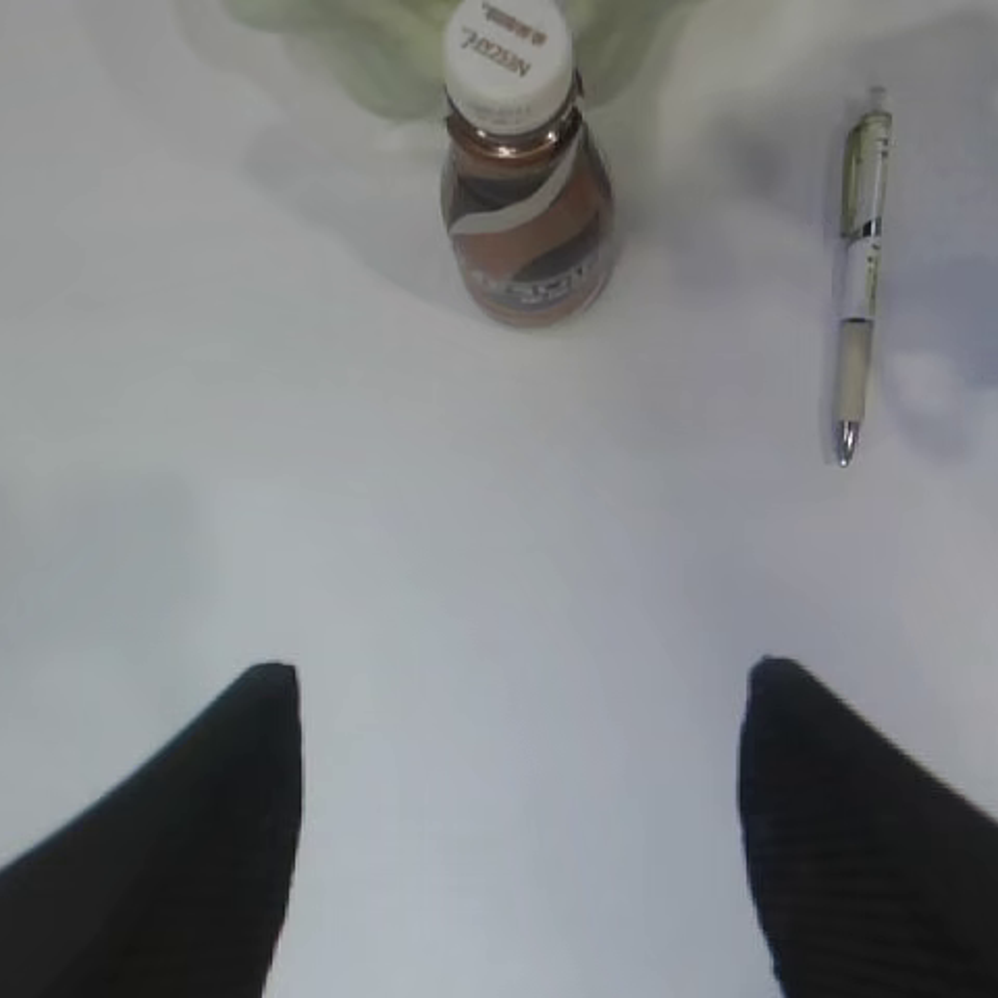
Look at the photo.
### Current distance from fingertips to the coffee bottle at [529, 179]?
About 7.7 in

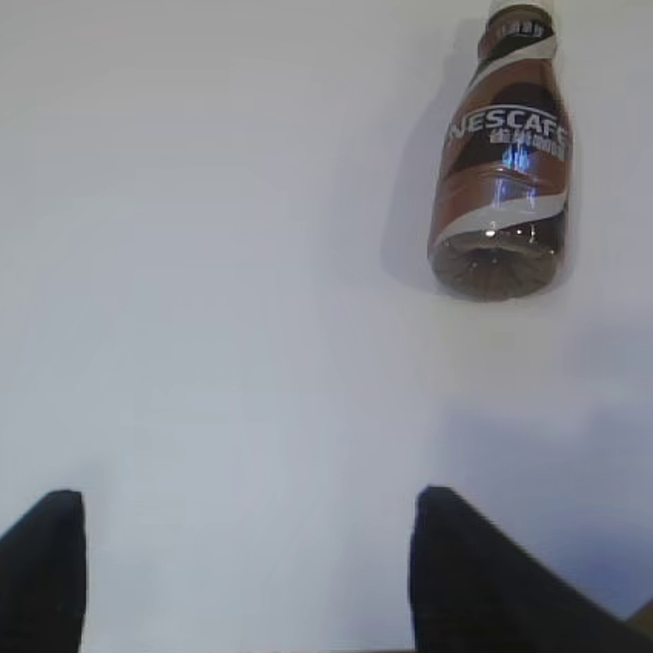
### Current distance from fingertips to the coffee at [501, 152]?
About 10.4 in

